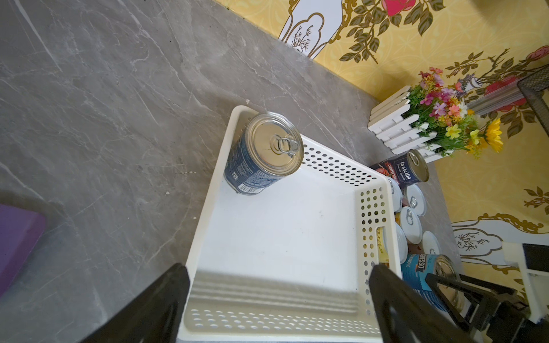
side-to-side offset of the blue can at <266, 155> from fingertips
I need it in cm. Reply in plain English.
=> Taken left-right from the claw, the blue can at <266, 155> is located 1.2 cm to the left.
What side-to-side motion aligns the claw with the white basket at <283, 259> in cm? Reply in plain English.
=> The lateral offset of the white basket at <283, 259> from the gripper fingertips is 1.3 cm to the right.
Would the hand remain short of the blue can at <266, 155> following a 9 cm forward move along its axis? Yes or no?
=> Yes
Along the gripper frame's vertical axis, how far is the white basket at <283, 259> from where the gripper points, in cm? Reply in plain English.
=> The TCP, moving up or down in the gripper frame to center on the white basket at <283, 259>, needs to go 18.7 cm down.
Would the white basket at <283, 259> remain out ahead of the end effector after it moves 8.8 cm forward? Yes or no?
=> Yes
